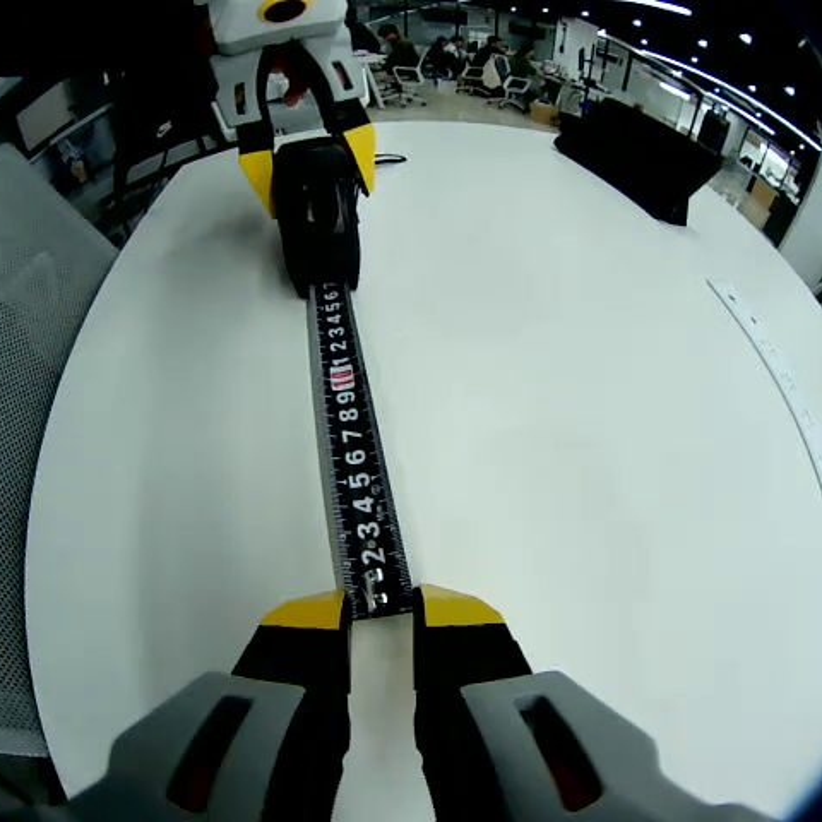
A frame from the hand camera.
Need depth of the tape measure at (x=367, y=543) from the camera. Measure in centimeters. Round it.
13

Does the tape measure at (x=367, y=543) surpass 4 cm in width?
nope

